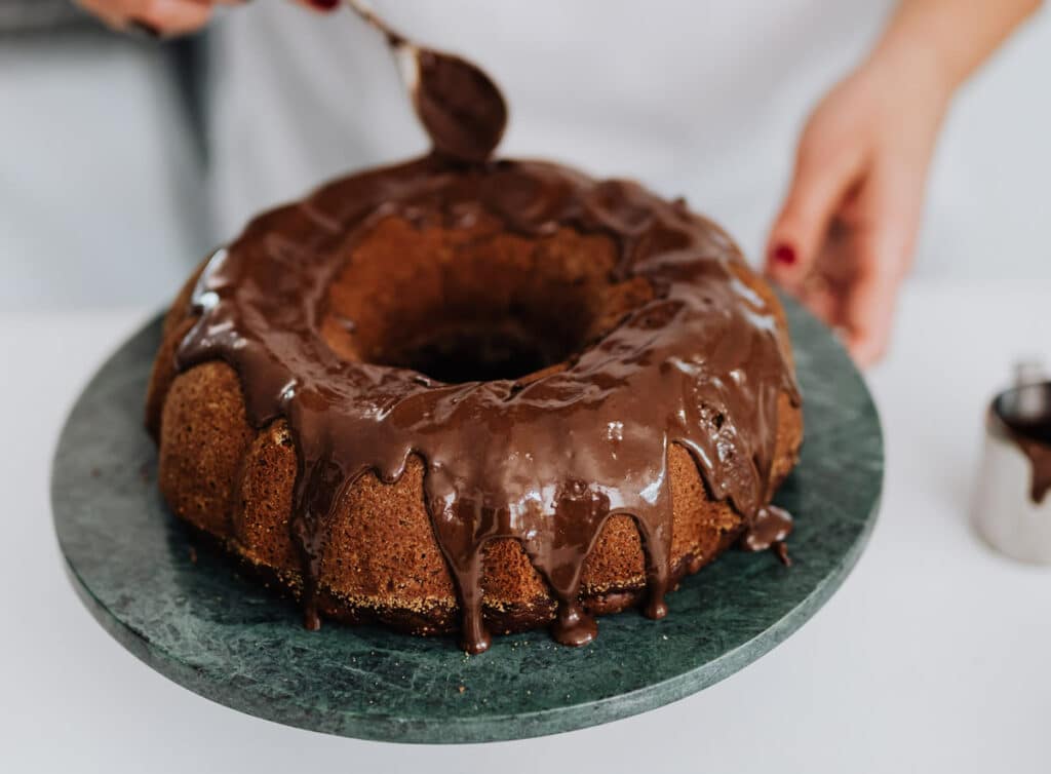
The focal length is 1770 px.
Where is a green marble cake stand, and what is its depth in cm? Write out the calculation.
Position in the image: (430, 671)
Edge pixels: (83, 595), (840, 583)
Apparent size = √((840 − 83)² + (595 − 583)²) = 757 px
Real size ≈ 27.7 cm
Distance from the camera = focal length × real size ÷ apparent size = 1770 × 27.7 ÷ 757 = 64.8 cm
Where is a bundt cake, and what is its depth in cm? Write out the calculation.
Position in the image: (478, 400)
Edge pixels: (147, 400), (799, 400)
Apparent size = 799 − 147 = 652 px
Real size ≈ 24.8 cm
Distance from the camera = focal length × real size ÷ apparent size = 1770 × 24.8 ÷ 652 = 67.3 cm
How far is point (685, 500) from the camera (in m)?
0.662
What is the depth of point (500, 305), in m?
0.794
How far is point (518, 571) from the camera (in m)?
0.642
